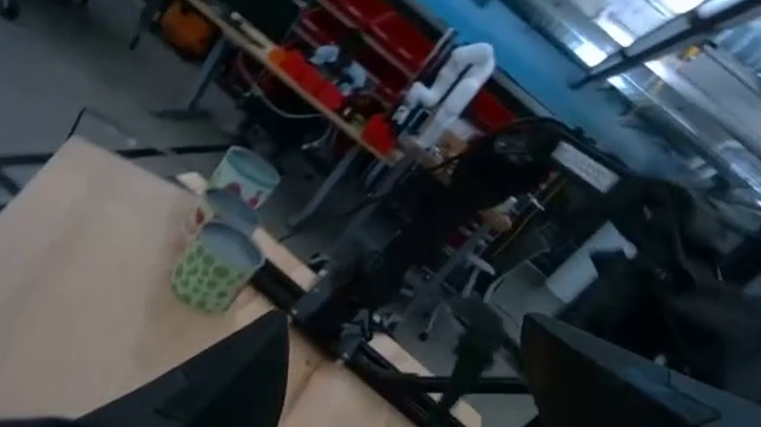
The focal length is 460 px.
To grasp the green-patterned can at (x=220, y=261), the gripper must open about 57 mm.
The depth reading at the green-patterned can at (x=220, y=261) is 388 mm.
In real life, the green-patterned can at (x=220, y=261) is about 81 mm long.
